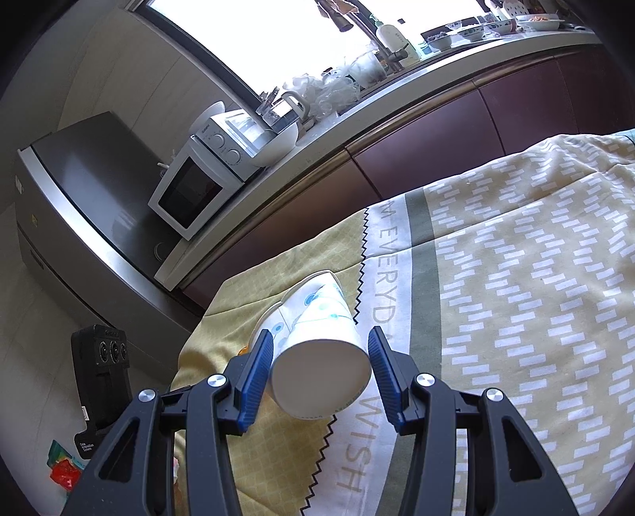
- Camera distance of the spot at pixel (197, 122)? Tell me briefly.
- 64.3 cm.
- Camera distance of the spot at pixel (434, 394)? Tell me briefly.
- 6.7 cm.
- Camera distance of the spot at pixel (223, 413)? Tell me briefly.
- 6.5 cm.
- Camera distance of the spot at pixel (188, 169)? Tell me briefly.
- 66.9 cm.
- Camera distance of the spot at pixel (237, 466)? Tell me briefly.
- 16.0 cm.
